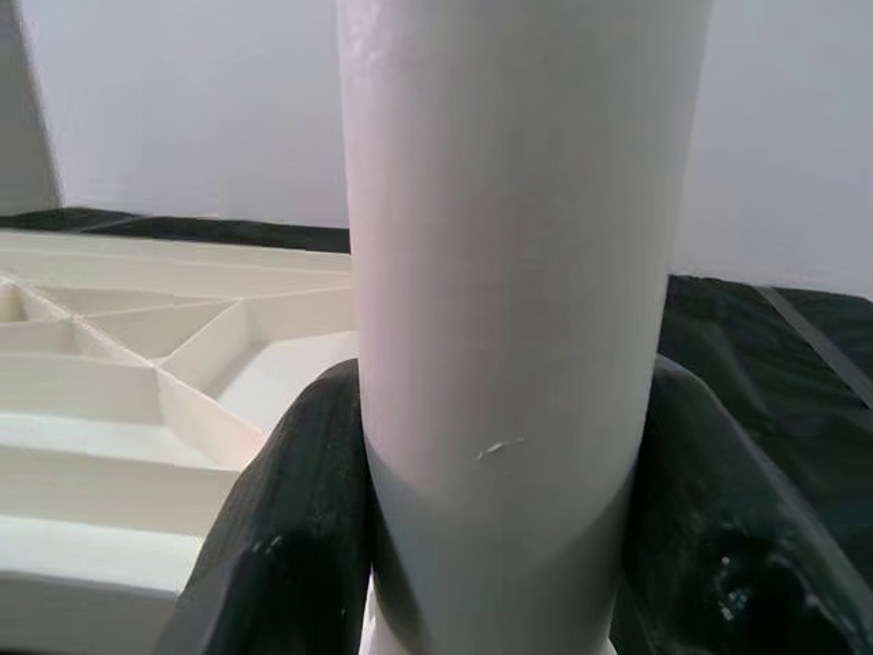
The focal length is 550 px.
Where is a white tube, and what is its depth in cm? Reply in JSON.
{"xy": [520, 128], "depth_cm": 5.2}
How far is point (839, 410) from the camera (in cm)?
38.7
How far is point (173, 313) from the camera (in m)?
0.364
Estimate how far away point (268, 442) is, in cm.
6.7
